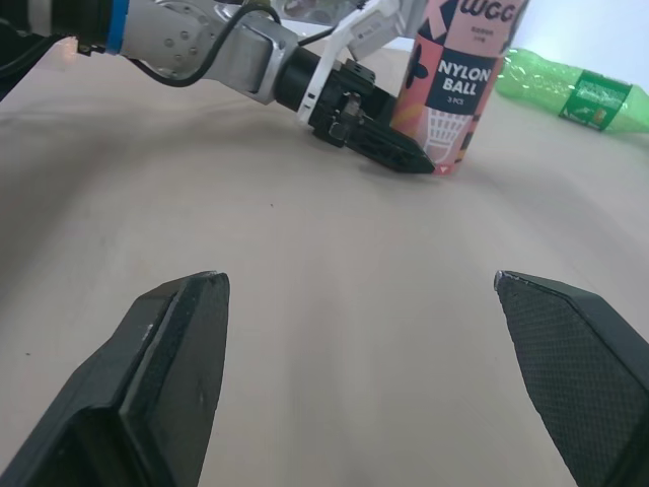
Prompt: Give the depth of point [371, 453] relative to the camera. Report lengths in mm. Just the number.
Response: 142

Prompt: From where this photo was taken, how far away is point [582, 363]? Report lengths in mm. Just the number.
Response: 69

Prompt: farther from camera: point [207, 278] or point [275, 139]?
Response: point [275, 139]

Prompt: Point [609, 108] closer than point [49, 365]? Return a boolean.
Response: false

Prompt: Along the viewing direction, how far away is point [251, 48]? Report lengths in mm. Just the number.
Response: 293

